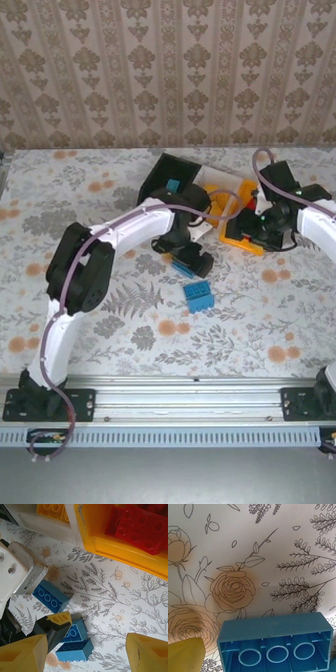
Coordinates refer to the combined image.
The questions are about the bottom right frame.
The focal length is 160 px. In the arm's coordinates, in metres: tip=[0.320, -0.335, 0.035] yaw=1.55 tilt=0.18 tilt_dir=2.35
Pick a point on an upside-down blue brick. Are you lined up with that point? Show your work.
Upside-down blue brick: at (274, 650)
Where the gripper would land: (278, 643)
Offset right in the picture ≈ -0.002 m
Offset up in the picture ≈ -0.004 m
Picture right, in the arm's axes = (cos(yaw), sin(yaw)) = (cos(1.55), sin(1.55)) = (0.021, 1.000)
Picture up, in the arm's axes = (-sin(yaw), cos(yaw)) = (-1.000, 0.021)
Move = offset right × picture right + offset up × picture up = -0.002 × (0.021, 1.000) + (-0.004) × (-1.000, 0.021) = (0.004, -0.002) m
Target = tip + move = (0.320, -0.335) + (0.004, -0.002) = (0.324, -0.337) m
Length of the move = √(0.004² + (-0.002)²) = 0.004 m
Lined up (within 0.02 m)? 0.004 < 0.02, so yes
